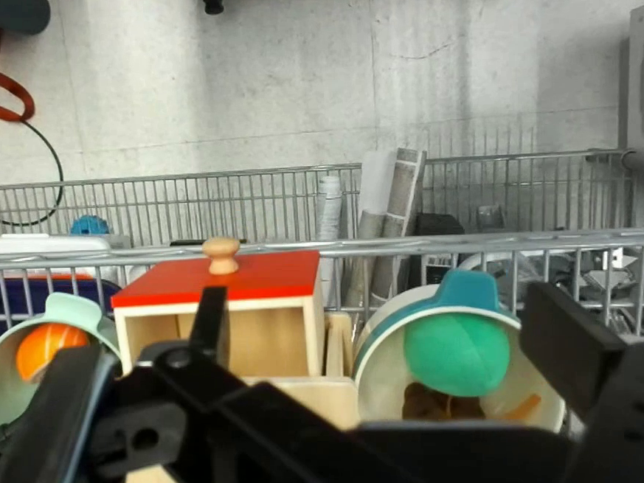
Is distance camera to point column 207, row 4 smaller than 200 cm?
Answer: Yes.
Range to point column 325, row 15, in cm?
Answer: 102 cm.
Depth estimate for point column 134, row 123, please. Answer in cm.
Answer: 108 cm.
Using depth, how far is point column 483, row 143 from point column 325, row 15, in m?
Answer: 0.38 m.
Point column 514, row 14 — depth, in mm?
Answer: 1010 mm.
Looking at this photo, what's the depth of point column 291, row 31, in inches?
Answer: 41 in.
